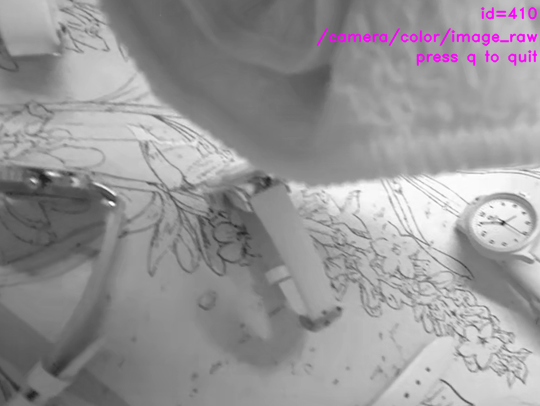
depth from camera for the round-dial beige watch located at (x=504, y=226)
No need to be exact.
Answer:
18 cm
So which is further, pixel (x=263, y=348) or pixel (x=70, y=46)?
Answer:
pixel (x=70, y=46)
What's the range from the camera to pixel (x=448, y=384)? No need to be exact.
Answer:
18 cm
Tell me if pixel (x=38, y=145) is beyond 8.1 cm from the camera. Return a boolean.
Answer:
true
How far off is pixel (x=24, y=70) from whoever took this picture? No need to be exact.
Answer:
20 cm
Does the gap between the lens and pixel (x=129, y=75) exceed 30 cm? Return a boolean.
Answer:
false
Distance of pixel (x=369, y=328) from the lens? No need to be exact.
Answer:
18 cm
